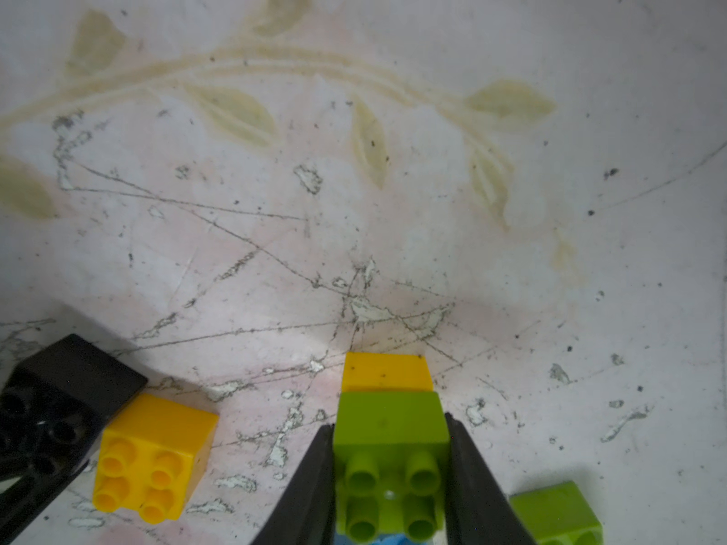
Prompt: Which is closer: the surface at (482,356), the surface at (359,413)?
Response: The surface at (359,413).

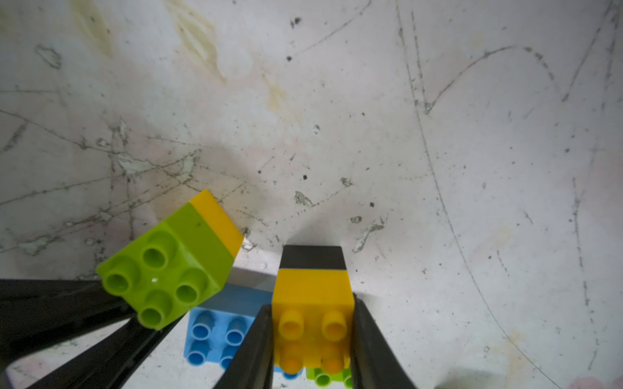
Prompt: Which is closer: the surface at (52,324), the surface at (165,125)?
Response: The surface at (52,324).

